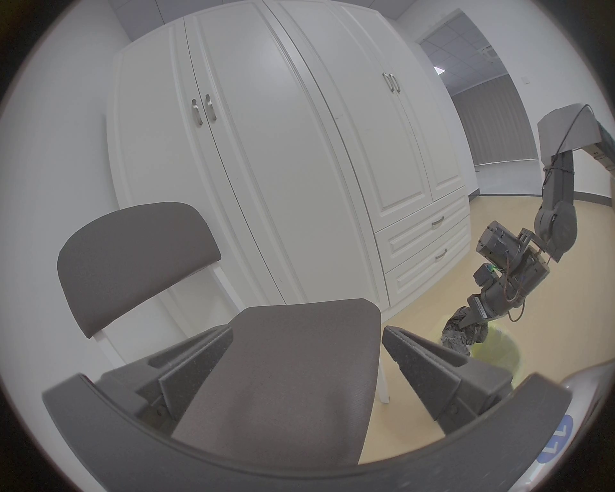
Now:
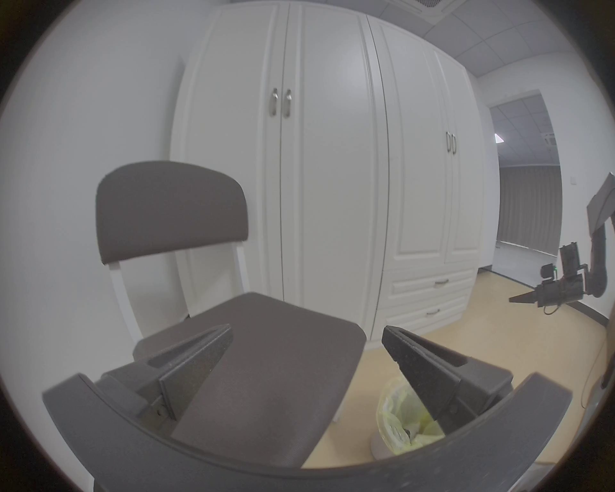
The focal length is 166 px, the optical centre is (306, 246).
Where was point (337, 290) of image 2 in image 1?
[335, 270]
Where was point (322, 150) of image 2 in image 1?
[261, 136]
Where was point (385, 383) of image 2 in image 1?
hidden
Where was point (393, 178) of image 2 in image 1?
[346, 136]
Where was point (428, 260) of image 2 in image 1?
[415, 205]
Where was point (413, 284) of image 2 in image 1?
[410, 234]
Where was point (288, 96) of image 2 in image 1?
[209, 102]
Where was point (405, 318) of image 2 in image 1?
[415, 271]
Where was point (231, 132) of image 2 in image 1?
[166, 158]
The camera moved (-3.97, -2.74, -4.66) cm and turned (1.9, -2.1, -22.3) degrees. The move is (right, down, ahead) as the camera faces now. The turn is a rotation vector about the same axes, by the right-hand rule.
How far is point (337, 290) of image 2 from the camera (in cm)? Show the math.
Same point in image 1: (335, 270)
Lens distortion: small
With the camera's turn undone = (335, 270) rotated by (-1.9, 2.1, 22.3) degrees = (329, 286)
Parallax in x = 329 - 337 = -8 px, too small to triangulate
Estimated depth ≈ 63.0 cm
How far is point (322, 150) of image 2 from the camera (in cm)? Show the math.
Same point in image 1: (261, 136)
Lens distortion: too large to triangulate
Estimated depth ≈ 50.9 cm
